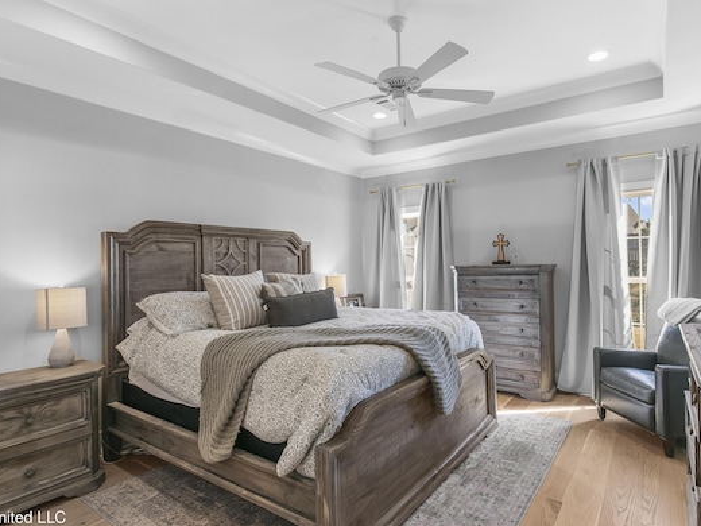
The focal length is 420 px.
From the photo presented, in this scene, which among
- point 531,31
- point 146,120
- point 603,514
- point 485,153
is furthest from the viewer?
point 485,153

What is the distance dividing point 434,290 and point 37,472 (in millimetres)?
3846

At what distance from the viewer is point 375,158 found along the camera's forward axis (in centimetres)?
516

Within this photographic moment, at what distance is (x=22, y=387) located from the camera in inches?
98.1

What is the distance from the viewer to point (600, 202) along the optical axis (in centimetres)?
396

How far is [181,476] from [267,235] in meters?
2.29

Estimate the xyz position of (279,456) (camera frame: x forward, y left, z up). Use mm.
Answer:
(2067, 333, -926)

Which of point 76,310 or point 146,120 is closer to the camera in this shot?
point 76,310

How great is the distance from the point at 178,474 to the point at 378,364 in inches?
66.7

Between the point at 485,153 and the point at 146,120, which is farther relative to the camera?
the point at 485,153

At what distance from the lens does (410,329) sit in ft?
8.41

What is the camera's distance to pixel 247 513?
2.38m

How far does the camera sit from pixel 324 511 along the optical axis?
1771mm

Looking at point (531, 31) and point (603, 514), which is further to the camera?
point (531, 31)

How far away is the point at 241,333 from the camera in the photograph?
2.61 meters

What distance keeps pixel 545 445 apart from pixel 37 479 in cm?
325

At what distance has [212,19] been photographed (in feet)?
8.99

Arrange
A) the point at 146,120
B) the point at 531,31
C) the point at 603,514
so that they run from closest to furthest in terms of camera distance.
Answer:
the point at 603,514 < the point at 531,31 < the point at 146,120

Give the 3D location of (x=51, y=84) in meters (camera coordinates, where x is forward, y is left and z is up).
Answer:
(3.03, 2.04, 1.23)

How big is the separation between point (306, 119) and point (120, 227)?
6.31 feet

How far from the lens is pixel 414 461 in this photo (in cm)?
233

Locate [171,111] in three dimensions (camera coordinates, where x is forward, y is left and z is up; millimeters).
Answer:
(3645, 1494, 1283)

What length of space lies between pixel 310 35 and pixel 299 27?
12cm
